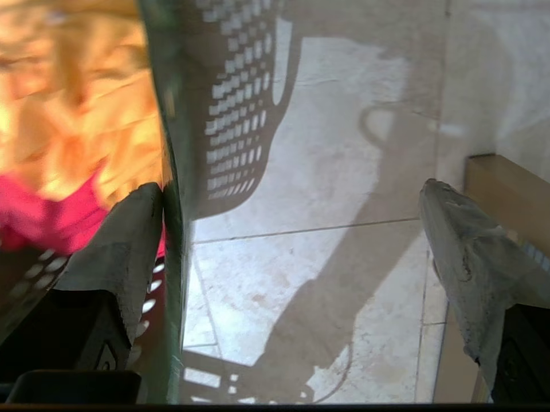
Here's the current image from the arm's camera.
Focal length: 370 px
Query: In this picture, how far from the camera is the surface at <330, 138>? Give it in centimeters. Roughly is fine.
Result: The camera is 46 cm from the surface at <330, 138>.
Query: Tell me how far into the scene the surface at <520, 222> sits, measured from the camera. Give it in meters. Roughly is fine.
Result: Roughly 0.37 m.
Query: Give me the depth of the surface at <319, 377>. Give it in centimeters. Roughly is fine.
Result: 65 cm, roughly.
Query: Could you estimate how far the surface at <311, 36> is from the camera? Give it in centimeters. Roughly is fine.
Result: It's 40 cm away.
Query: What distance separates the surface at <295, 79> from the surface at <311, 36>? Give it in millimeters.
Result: Roughly 49 mm in a straight line.
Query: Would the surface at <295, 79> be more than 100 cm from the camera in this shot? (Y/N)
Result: N.
